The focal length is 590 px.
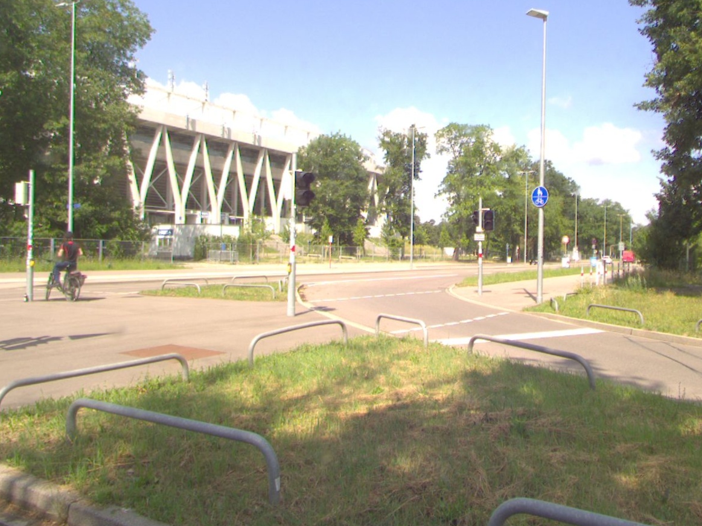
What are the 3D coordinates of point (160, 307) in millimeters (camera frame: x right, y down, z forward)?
(-4438, 1018, 14654)

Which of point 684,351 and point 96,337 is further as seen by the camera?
point 96,337

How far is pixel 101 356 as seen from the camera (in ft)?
27.7

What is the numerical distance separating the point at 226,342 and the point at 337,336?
5.95 feet

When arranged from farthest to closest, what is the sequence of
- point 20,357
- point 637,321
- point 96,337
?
1. point 637,321
2. point 96,337
3. point 20,357

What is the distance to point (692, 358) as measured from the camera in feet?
28.5

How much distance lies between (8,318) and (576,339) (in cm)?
1097

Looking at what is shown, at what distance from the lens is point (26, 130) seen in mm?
44927

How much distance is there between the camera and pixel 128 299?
17.7m

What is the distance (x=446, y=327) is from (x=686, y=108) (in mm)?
13643

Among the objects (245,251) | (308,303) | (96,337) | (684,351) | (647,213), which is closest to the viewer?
(684,351)

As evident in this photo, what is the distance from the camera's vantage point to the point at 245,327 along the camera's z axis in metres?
11.5

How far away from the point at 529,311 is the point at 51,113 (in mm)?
41191

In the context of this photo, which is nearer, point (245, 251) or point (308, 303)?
point (308, 303)

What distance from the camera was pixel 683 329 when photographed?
11.1 metres

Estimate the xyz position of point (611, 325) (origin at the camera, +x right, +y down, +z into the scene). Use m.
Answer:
(5.42, 1.26, 11.85)

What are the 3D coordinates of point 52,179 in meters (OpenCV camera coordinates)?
(-21.22, -5.83, 44.93)

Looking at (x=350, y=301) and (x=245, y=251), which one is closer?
(x=350, y=301)

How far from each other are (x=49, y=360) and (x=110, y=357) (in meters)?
0.72

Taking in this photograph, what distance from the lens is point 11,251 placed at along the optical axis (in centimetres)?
4322

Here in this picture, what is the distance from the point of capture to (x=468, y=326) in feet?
39.9

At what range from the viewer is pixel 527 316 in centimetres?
1427

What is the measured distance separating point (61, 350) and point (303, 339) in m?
3.44
